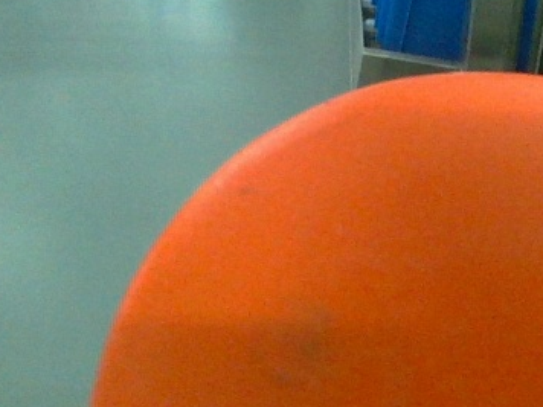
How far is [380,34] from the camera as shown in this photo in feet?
2.832

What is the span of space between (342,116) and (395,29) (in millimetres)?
807

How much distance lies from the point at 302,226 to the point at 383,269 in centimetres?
1.2

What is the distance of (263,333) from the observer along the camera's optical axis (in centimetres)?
7.0

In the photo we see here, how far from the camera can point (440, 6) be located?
807 mm

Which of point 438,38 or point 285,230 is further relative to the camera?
point 438,38

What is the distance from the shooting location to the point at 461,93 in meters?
0.083

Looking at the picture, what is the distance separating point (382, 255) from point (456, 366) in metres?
0.015

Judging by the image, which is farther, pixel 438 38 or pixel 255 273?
pixel 438 38

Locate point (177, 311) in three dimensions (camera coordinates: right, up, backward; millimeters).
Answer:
(-11, -13, -76)

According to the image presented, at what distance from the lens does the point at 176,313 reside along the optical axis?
76 millimetres

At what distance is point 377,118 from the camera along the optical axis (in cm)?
8.1

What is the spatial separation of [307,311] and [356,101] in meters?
0.034

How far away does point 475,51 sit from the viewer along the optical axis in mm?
737

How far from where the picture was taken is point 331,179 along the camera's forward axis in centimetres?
7.6

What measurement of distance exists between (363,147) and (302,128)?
0.010 metres

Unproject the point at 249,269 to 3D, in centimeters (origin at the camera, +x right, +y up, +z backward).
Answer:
(-0.3, -0.8, -7.4)

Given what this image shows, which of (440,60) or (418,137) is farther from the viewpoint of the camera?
(440,60)

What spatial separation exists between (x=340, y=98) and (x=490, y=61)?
2.332ft

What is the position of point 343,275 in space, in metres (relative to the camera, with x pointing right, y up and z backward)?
(0.008, -0.008, -0.069)

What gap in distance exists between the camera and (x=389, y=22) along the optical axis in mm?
839
